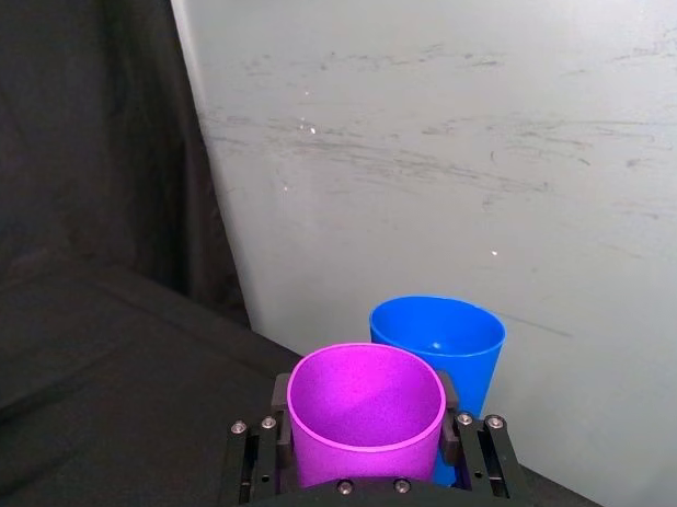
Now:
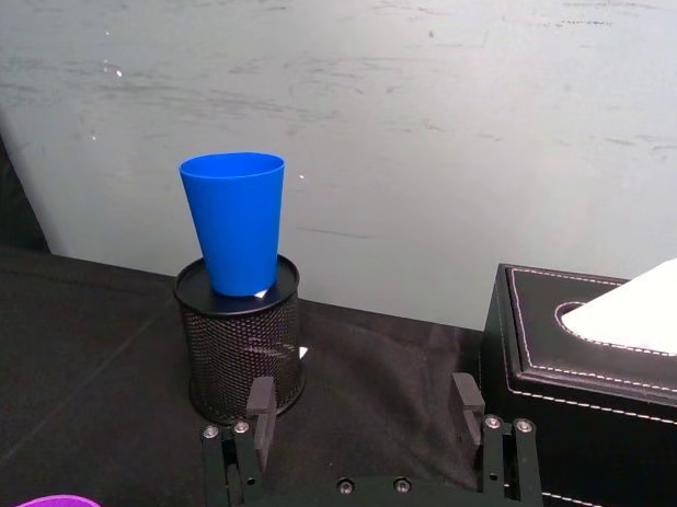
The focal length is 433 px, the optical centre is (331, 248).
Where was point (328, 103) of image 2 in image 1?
[538, 173]
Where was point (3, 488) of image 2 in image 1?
out of view
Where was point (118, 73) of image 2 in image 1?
[312, 131]
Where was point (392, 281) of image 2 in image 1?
[604, 397]
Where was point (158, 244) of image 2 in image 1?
[332, 295]
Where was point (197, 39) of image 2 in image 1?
[391, 99]
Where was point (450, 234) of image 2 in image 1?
out of view
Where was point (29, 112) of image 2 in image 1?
[237, 161]
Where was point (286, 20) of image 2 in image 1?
[495, 77]
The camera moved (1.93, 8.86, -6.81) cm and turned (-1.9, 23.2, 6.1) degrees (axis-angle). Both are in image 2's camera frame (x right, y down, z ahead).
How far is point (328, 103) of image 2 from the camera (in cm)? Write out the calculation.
Same point in image 1: (538, 173)
Lens distortion: small
Corrected for the turn = (538, 173) rotated by (1.9, -23.2, -6.1) degrees = (341, 155)
Disparity in y = 155 - 103 = 52 px
Pixels from centre = 155 - 248 = -93 px
Depth = (focal length × move down - pixels from centre × move ahead) / disparity = (433 × 8.86 - (-93) × (-6.81)) / 52 = (3836.38 - 633.33) / 52 = 3203.05 / 52 = 61.6 cm
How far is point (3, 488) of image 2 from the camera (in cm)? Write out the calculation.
Same point in image 1: out of view, so can't triangulate
Estimated depth ≈ 25.8 cm
